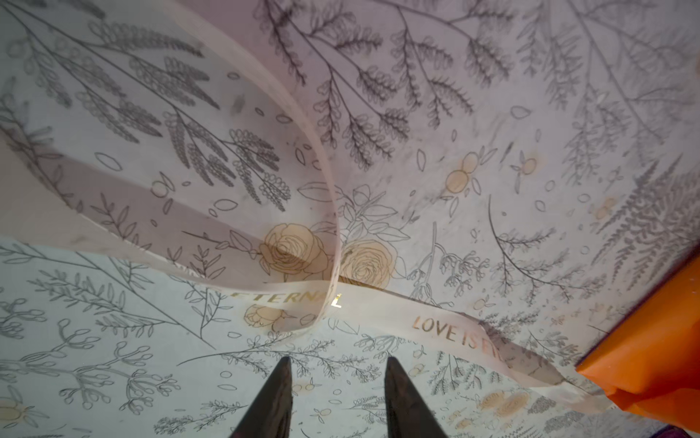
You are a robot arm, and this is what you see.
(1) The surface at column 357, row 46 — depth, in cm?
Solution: Around 8.8 centimetres
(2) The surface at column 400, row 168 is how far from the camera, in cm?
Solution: Around 11.2 centimetres
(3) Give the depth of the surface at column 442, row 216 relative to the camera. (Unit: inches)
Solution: Around 5.1 inches
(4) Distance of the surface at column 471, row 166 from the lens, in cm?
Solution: Around 12.0 centimetres
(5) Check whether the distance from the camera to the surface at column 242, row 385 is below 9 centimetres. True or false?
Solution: False
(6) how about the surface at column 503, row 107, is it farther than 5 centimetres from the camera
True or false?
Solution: True
